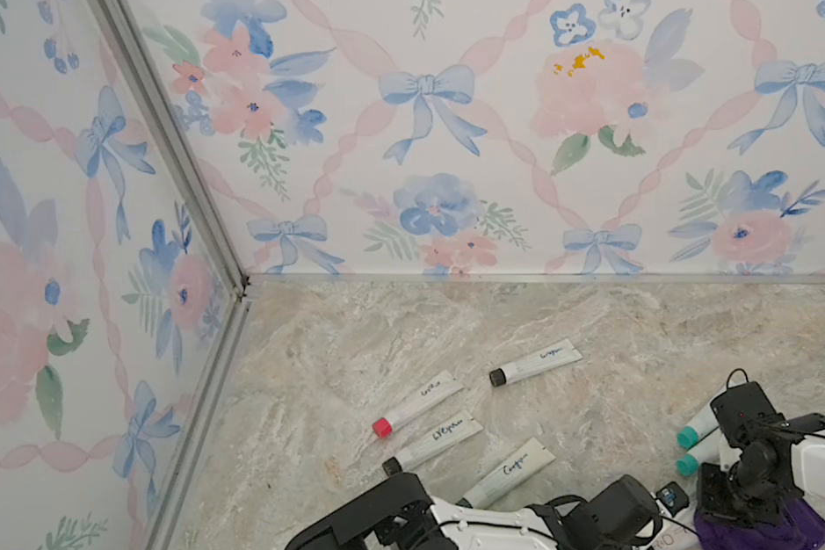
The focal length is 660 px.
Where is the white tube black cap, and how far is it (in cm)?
(565, 354), 111.4 cm
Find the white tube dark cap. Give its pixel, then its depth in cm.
(459, 428), 102.3 cm
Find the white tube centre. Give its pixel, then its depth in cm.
(535, 457), 99.3 cm
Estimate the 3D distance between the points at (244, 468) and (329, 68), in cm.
60.5
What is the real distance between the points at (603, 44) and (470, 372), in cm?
54.1
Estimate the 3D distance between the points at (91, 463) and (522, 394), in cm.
60.4
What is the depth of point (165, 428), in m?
1.044
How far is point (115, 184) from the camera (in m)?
0.903
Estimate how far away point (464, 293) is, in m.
1.212
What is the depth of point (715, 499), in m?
0.828
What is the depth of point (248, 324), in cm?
118.8
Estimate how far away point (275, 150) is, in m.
1.061
